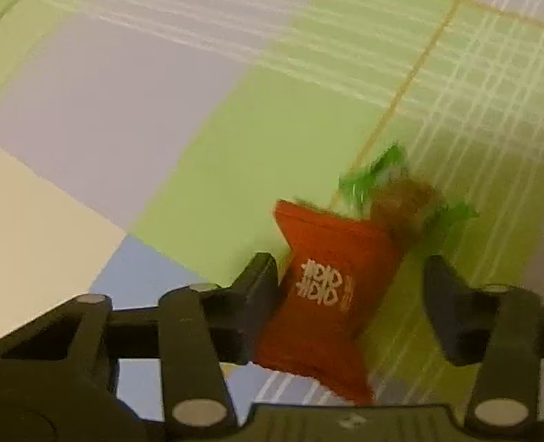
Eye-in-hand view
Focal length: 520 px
What's the z-distance of the spot at pixel (x=25, y=169) from the camera (centimetres)?
around 24.5 cm
Check whether the distance from the camera to the spot at pixel (x=59, y=79) is below 40 cm. Yes or no?
yes
The spot at pixel (x=438, y=168) — depth (centimetres)?
around 19.0 cm
Is the spot at pixel (x=149, y=277) in front of the spot at pixel (x=218, y=1), as seen from the camera? Yes or no?
yes
Taking depth into account, what's the distance between the spot at pixel (x=25, y=169) and the spot at pixel (x=391, y=153) (centimetres)?
around 18.2 cm
